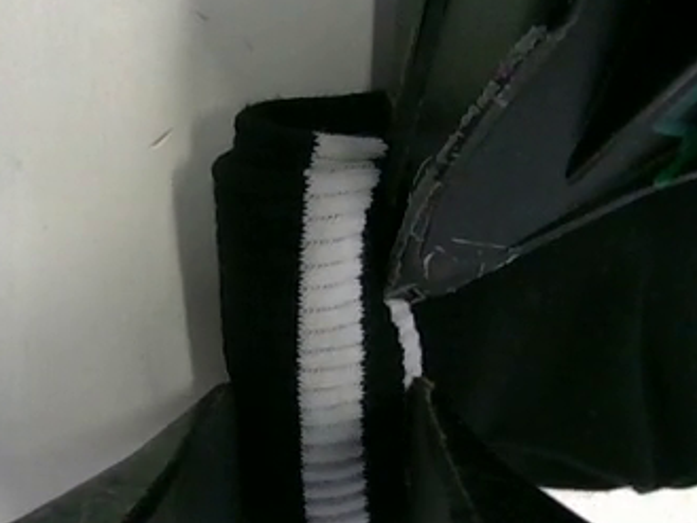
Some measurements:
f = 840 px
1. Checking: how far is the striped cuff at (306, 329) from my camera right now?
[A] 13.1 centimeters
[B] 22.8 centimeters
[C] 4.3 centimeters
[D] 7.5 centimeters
A
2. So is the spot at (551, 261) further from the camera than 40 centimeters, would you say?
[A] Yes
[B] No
B
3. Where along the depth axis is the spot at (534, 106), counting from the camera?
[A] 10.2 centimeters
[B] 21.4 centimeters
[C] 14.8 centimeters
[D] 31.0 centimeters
A
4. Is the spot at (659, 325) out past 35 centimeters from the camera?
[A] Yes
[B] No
B
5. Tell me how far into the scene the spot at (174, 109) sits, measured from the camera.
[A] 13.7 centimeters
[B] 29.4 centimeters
A
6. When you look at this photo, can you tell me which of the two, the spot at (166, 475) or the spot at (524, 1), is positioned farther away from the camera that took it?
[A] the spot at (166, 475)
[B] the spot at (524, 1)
A
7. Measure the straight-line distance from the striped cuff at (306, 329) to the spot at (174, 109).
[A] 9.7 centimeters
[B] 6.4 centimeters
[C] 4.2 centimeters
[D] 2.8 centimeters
C
